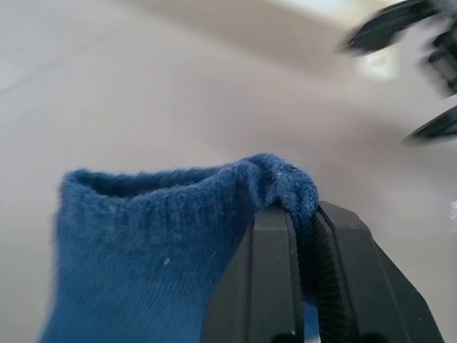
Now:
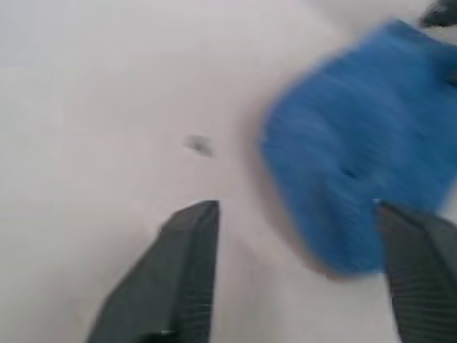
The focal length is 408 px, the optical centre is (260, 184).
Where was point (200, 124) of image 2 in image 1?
hidden
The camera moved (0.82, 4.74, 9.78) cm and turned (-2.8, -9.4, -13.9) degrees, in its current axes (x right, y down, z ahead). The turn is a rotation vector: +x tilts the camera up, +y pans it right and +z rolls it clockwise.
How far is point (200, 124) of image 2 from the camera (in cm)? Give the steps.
Match in image 1: hidden, so can't triangulate
Depth by eye ~ 15.5 cm
